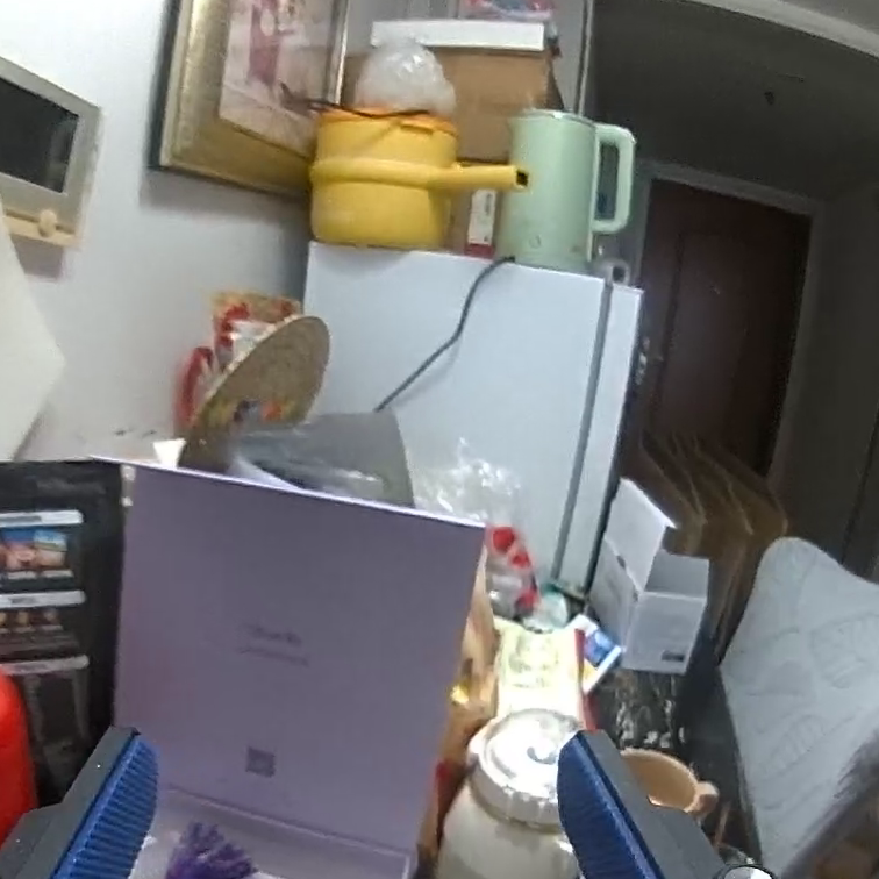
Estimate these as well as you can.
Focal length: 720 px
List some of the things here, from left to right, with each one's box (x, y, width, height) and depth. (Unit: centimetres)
- yellow pot: [310, 108, 217, 141], 92.5 cm
- green electric kettle: [495, 109, 140, 162], 93.2 cm

